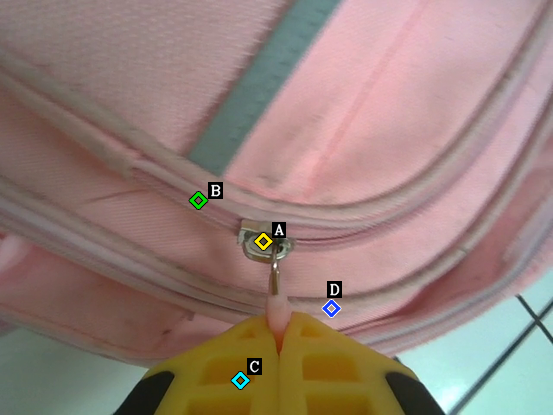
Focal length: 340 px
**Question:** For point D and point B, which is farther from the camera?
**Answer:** Point D is the farther one.

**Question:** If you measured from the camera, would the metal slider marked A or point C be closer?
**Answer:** Going with point C.

